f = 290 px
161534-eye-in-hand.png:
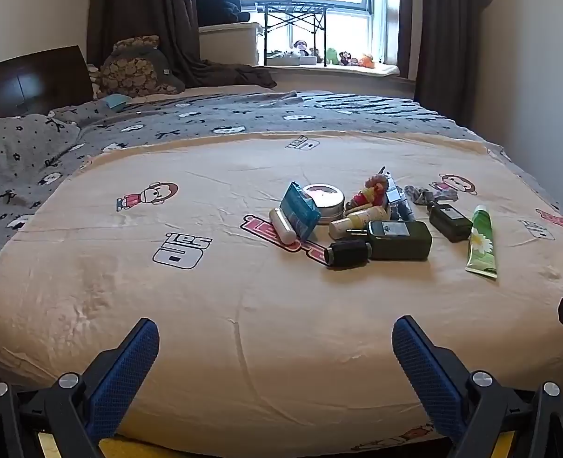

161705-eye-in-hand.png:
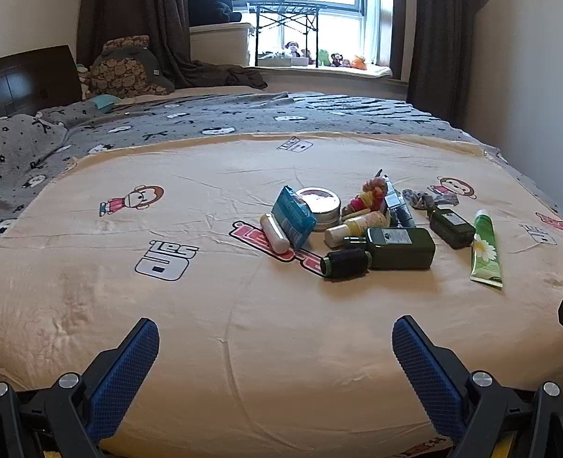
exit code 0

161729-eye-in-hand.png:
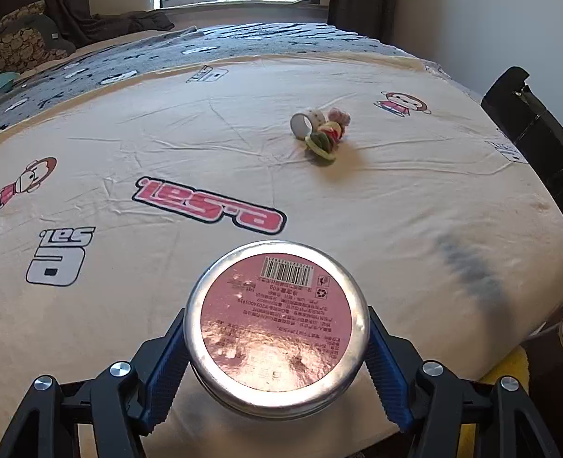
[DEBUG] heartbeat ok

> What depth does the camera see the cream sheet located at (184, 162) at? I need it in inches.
10.7
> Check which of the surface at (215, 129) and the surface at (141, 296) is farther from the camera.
surface at (215, 129)
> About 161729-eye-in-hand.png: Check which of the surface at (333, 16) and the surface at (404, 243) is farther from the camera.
surface at (333, 16)
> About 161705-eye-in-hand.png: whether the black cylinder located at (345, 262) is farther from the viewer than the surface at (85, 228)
nope
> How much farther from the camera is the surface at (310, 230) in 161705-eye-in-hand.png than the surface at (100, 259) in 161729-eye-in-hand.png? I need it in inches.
5.3
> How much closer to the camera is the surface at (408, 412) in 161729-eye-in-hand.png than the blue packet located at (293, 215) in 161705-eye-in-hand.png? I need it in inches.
10.6
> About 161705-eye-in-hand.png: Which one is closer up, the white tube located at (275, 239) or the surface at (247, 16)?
white tube located at (275, 239)
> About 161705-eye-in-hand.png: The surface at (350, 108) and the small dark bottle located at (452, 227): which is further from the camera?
surface at (350, 108)
